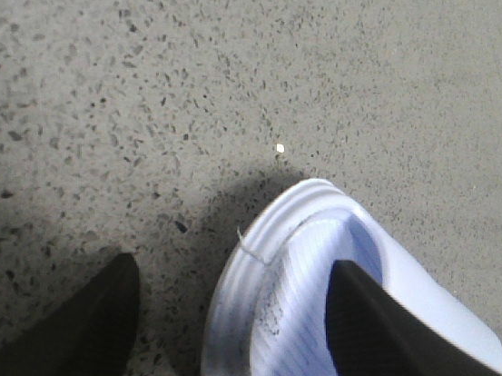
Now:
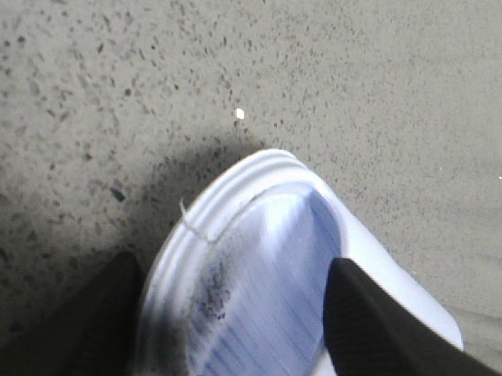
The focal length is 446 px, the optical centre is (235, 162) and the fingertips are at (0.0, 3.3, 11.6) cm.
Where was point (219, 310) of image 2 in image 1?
[274, 326]
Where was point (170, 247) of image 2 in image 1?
[231, 269]
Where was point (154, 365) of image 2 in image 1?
[223, 373]
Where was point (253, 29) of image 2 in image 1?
[288, 71]
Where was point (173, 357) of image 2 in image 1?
[240, 365]
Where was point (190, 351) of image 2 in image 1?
[253, 360]
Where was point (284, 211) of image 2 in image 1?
[326, 235]
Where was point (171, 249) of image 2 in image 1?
[232, 270]
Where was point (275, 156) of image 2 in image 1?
[316, 185]
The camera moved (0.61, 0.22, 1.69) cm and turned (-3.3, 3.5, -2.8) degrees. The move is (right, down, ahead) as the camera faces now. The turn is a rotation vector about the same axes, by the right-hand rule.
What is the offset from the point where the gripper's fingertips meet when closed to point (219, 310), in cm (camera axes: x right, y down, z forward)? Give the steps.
In image 1: (274, 326)
Lens distortion: small
Corrected for the turn = (274, 326) rotated by (3.3, -3.5, 2.8) degrees = (239, 298)
Shift in x = 239 - 219 = 20 px
Pixels from centre = 239 - 235 = 4 px
Depth = (focal length × move right - pixels from centre × move ahead) / shift = (446 × 0.61 - 4 × 1.69) / 20 = (272.06 - 6.76) / 20 = 265.3 / 20 = 13.3 cm
Right of the camera = (x - centre x) × depth / focal length = (219 - 235) × 13.3 / 446 = -0.5 cm
Down from the camera = (y - centre y) × depth / focal length = (310 - 162) × 13.3 / 446 = 4.4 cm
From the fingertips = (right, down, depth) - fingertips = (-0.5, 4.4, 13.3) - (0.0, 3.3, 11.6) = (-0.5, 1.1, 1.7) cm
Is that point where the fingertips would close? maybe
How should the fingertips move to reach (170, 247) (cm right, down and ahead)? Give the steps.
In image 1: (231, 269)
Lens distortion: small
Corrected for the turn = (231, 269) rotated by (3.3, -3.5, 2.8) degrees = (199, 241)
Shift in x = 199 - 170 = 29 px
Pixels from centre = 199 - 235 = -36 px
Depth = (focal length × move right - pixels from centre × move ahead) / shift = (446 × 0.61 - (-36) × 1.69) / 29 = (272.06 - (-60.84)) / 29 = 332.9 / 29 = 11.5 cm
Right of the camera = (x - centre x) × depth / focal length = (170 - 235) × 11.5 / 446 = -1.7 cm
Down from the camera = (y - centre y) × depth / focal length = (247 - 162) × 11.5 / 446 = 2.2 cm
From the fingertips = (right, down, depth) - fingertips = (-1.7, 2.2, 11.5) - (0.0, 3.3, 11.6) = (-1.7, -1.1, -0.1) cm
Is that point where the fingertips would close? maybe
